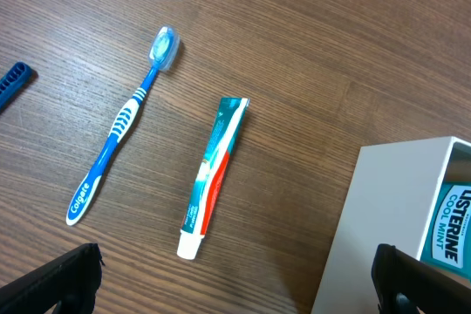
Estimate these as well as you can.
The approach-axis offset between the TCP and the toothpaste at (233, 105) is 6.7 inches.
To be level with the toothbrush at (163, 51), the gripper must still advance 7.0 inches.
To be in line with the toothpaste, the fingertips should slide 0.2 inches left.
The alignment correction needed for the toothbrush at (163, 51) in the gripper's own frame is 2.4 inches left and 1.9 inches up.
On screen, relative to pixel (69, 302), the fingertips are higher.
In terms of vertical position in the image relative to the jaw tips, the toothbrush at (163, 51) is further up.
